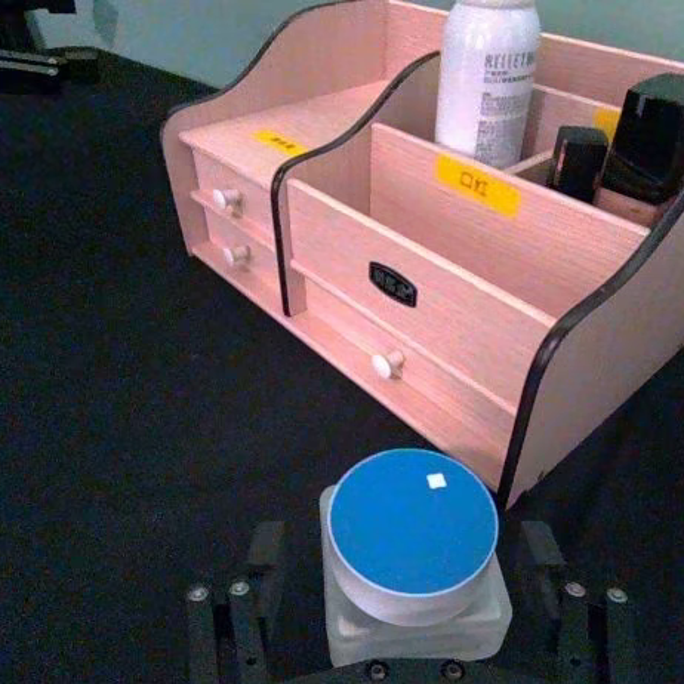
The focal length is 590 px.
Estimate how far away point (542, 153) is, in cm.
29.1
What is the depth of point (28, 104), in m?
0.630
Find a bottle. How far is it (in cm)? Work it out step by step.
Location: (492, 36)
Edge pixels: (441, 75), (532, 85)
Span in the image = sqrt((532 - 441)^2 + (85 - 75)^2) = 92 px
Real span: about 4.2 cm
Depth = focal length * real span / span in the image = 590 * 4.2 / 92 = 26.9 cm
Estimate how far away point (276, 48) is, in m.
0.367
